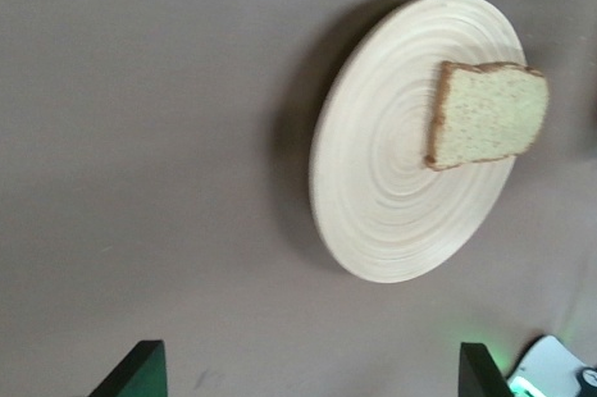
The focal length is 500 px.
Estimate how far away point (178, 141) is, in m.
0.377
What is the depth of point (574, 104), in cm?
72.7
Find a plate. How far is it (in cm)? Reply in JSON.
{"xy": [392, 217], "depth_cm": 52.6}
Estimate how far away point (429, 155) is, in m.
0.530
